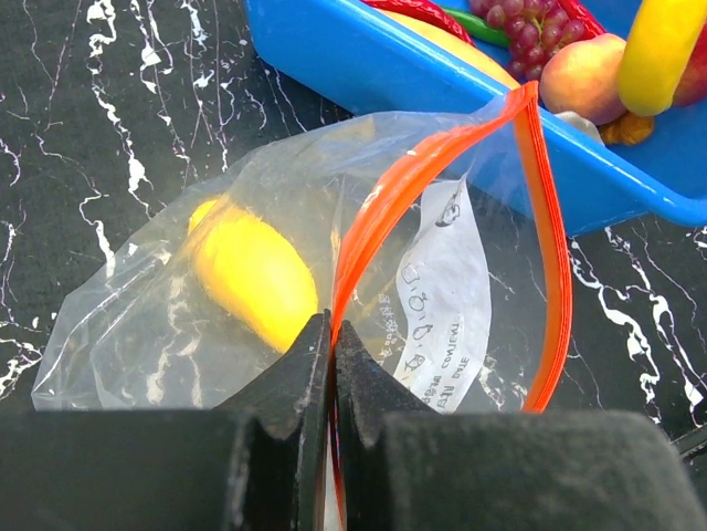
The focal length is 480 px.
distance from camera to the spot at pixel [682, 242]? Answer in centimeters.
Roughly 45.0 cm from the viewpoint.
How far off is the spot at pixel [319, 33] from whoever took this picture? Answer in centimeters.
About 32.8 cm.
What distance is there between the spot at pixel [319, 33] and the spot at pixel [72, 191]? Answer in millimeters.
About 213 mm, straight-line.
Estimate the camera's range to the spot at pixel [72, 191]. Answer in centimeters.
The spot at pixel [72, 191] sits about 34.4 cm away.
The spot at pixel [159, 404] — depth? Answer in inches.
Roughly 12.7 in from the viewpoint.
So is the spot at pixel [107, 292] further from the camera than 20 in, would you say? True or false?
False
